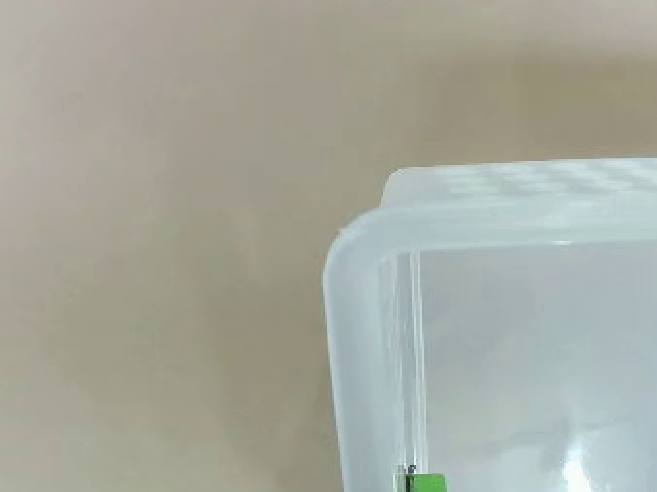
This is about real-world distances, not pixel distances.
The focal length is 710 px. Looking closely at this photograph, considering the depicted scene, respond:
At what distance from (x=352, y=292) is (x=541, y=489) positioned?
138 millimetres

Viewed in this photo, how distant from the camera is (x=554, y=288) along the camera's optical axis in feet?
0.595

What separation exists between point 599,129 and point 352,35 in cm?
6.9

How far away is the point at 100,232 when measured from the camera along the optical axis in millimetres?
213

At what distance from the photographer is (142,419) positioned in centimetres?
23.2

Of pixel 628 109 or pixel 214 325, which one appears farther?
pixel 214 325

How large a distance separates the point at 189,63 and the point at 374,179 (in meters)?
0.061

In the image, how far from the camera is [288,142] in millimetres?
193

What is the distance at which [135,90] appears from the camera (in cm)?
19.6

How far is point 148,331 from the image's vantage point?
0.220 metres

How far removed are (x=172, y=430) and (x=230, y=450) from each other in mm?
21

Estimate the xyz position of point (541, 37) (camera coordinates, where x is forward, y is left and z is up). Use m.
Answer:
(0.171, -0.054, 0.054)

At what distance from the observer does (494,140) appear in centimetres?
18.2

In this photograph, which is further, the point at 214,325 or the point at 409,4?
the point at 214,325

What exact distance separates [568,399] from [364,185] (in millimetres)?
83

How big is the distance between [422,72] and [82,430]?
170 millimetres

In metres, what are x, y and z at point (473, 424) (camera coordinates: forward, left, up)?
(0.197, -0.042, -0.052)

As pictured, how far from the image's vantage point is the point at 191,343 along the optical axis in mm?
218

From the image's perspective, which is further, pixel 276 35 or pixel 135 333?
pixel 135 333

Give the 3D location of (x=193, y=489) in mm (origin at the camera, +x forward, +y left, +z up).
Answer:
(238, 49, -86)

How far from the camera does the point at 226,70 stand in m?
0.190
